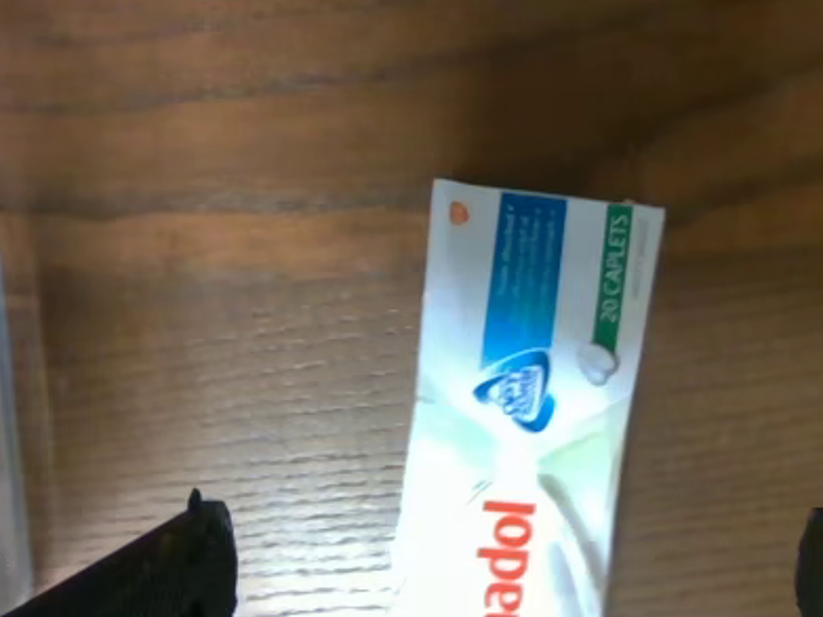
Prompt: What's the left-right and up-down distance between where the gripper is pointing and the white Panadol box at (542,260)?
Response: Right 0.6 centimeters / up 2.0 centimeters

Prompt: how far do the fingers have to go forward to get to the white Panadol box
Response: 6.6 centimeters

